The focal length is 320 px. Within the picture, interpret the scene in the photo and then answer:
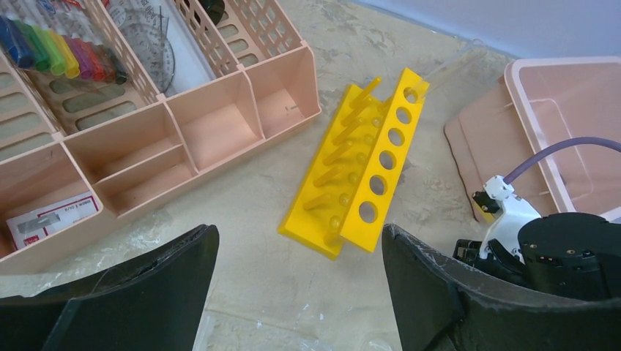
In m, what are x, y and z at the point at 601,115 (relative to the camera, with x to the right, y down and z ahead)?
(0.473, -0.105, 0.514)

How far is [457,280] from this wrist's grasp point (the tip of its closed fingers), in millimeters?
81

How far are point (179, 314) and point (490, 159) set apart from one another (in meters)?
0.435

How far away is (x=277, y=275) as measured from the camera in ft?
1.148

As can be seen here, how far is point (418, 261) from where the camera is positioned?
0.098 metres

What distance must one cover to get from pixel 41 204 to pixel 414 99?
40.0 centimetres

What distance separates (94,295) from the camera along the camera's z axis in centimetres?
6.7

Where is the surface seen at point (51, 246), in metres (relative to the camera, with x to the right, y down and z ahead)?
(-0.204, 0.053, 0.240)

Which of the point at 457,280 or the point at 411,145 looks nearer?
the point at 457,280

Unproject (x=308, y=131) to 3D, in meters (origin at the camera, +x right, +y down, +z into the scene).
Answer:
(-0.009, -0.061, 0.413)

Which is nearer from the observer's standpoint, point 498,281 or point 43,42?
point 498,281

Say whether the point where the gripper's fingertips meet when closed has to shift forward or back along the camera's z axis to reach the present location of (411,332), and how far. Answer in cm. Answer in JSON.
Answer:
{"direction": "back", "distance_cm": 4.3}

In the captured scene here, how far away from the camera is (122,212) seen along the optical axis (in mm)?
301

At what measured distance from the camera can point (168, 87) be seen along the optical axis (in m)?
0.338

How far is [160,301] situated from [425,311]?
3.09 inches

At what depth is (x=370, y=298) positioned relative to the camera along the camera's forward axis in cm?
38.3

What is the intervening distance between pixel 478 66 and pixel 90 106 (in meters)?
0.615

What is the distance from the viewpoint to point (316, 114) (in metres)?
0.374

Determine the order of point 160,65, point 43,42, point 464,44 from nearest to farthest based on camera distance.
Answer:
1. point 43,42
2. point 160,65
3. point 464,44

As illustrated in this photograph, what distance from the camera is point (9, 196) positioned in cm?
25.5

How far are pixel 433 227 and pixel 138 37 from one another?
1.433ft

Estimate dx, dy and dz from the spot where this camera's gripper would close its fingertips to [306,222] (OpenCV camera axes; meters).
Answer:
(-0.003, 0.026, 0.216)

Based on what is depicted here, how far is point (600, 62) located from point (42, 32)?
0.673 m

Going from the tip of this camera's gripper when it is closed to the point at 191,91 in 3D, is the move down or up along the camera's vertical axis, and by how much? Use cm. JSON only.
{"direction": "up", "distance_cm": 10.4}

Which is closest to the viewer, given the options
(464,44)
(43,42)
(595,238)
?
(595,238)

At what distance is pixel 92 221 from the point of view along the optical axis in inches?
9.60

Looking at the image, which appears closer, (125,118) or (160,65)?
(125,118)
